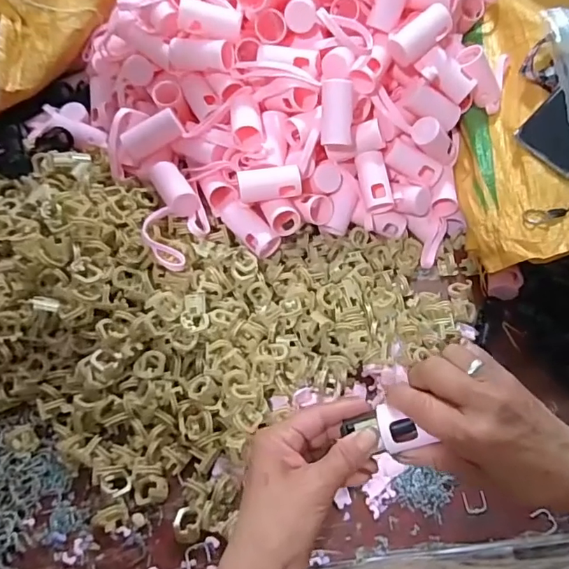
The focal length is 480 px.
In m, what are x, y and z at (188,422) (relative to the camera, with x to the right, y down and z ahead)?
(-0.082, 0.122, 0.449)

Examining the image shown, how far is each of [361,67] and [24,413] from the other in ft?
1.51

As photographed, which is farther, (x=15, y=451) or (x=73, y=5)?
(x=73, y=5)

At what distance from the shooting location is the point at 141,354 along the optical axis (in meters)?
0.47

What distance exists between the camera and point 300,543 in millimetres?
269

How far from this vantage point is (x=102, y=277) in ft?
1.55

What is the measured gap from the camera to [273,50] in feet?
1.59

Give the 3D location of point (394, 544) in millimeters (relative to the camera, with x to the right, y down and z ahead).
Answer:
(94, 214, 401)

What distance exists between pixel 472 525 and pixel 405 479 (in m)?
0.07

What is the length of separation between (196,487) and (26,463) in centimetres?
15.3

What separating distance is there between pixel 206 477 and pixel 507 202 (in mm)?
388

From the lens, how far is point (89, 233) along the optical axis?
0.48m

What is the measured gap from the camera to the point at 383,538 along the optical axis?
40.3cm

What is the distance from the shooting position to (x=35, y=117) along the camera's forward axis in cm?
62.1

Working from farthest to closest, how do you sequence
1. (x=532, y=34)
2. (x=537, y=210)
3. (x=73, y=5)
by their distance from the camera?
(x=73, y=5) > (x=532, y=34) > (x=537, y=210)

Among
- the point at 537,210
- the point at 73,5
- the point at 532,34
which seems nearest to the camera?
the point at 537,210

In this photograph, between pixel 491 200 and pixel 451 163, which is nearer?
pixel 491 200

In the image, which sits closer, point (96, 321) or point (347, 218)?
point (96, 321)

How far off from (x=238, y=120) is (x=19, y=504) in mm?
392

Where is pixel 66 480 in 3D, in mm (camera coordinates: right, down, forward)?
(-184, 168, 449)

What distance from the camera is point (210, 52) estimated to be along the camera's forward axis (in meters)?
0.50

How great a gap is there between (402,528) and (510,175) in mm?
357

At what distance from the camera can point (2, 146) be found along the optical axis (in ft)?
1.92
